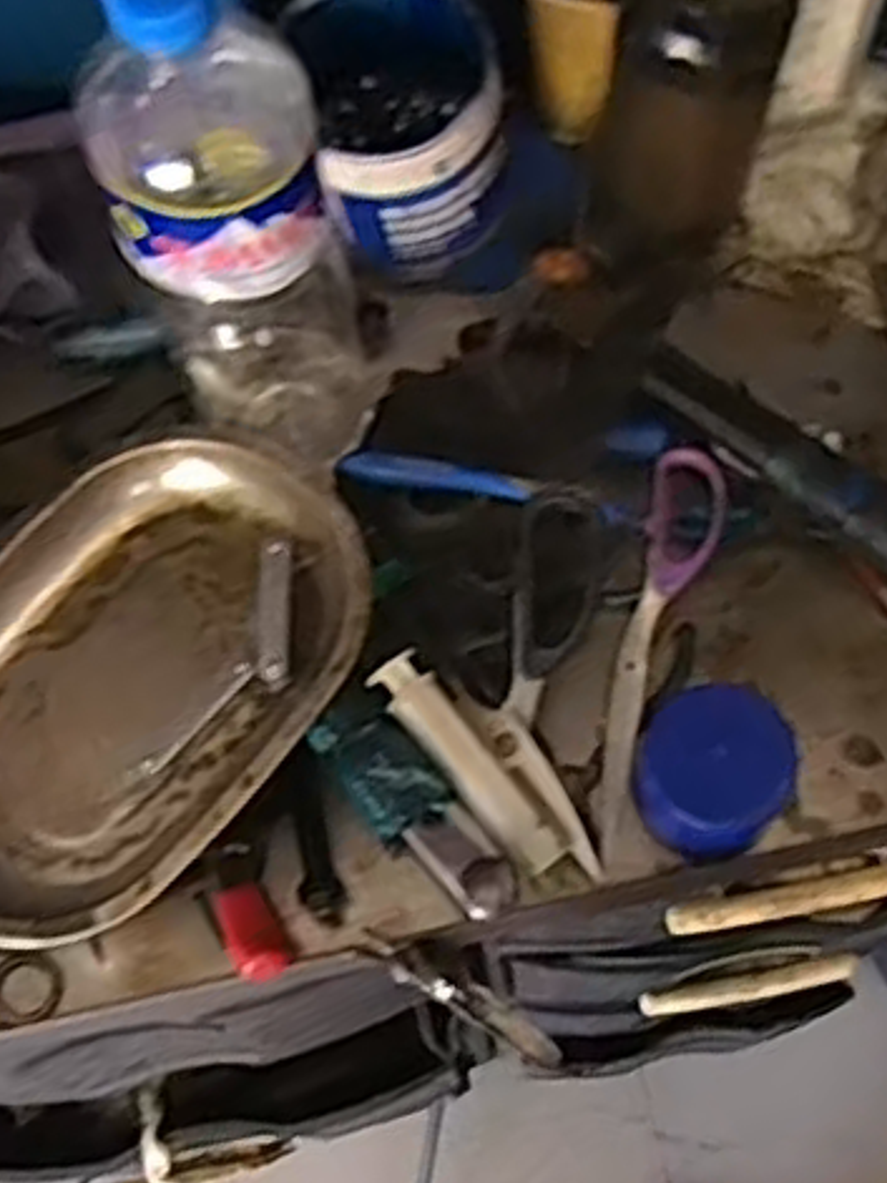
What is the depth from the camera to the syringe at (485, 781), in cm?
58.5
